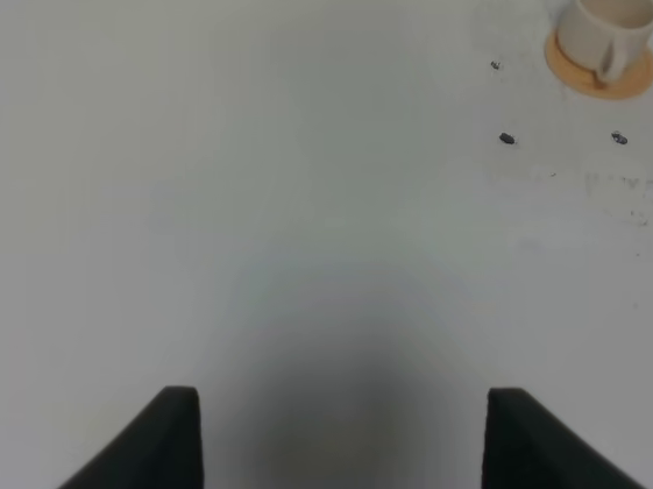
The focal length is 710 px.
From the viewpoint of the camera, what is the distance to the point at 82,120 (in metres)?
0.451

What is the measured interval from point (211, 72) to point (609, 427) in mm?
326

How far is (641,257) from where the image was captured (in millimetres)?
410

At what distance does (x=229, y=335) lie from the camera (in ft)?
1.207

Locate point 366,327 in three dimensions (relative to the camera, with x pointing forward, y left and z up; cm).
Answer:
(37.5, -2.1, -4.4)

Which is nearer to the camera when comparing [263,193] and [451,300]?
[451,300]

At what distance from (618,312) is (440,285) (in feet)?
0.315

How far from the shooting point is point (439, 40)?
512 millimetres

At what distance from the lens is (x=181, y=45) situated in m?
0.496

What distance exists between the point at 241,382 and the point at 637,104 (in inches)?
12.92

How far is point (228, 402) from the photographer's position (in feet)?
1.140

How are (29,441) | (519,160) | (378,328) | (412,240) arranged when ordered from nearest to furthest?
(29,441), (378,328), (412,240), (519,160)

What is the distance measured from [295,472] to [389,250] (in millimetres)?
135

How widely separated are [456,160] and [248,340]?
17.9cm

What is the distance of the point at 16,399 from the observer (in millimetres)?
343

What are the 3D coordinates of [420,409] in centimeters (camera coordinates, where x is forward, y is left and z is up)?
(35.0, -4.6, -8.1)

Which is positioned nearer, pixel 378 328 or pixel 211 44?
pixel 378 328

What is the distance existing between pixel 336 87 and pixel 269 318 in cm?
18.3

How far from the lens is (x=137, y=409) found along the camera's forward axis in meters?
0.343

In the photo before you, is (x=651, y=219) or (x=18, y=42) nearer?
(x=651, y=219)

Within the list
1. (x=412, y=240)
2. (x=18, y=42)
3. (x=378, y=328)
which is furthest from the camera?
(x=18, y=42)

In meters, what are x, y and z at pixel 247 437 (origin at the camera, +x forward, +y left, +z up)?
(0.338, 0.037, -0.091)

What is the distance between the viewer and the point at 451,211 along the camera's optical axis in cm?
42.2
